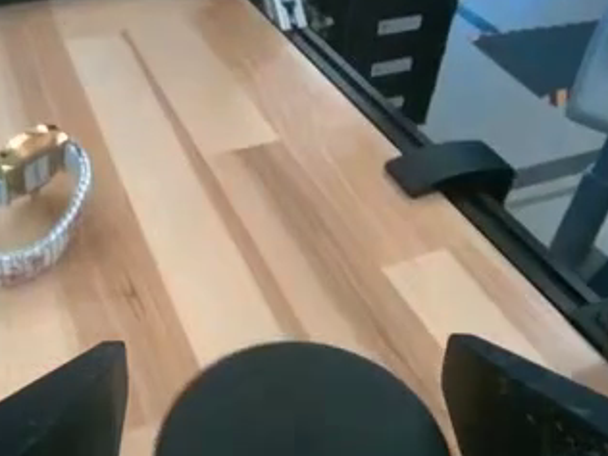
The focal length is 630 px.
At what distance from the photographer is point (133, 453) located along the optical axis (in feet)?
0.64

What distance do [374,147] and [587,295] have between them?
12.7 centimetres

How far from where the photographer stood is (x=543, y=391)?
8.4 centimetres

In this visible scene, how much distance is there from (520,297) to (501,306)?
1.1cm

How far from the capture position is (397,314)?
24.9 cm

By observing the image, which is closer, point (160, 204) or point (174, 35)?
point (160, 204)

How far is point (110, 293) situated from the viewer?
24.4 cm

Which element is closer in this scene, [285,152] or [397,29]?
[285,152]

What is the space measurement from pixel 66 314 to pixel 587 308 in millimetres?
205

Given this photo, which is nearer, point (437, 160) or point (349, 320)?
point (349, 320)

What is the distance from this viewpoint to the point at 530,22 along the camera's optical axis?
2369 mm

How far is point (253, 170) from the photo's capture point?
31.2 centimetres

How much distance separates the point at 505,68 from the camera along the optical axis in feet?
7.04

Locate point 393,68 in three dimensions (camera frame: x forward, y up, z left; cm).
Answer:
(63.0, 15.6, -8.6)

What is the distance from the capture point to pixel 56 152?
10.49 inches

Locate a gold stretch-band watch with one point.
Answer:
[24, 212]

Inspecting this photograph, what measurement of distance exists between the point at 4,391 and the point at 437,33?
0.54 m

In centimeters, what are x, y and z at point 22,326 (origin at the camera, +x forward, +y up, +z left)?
(22.8, -3.8, 10.8)
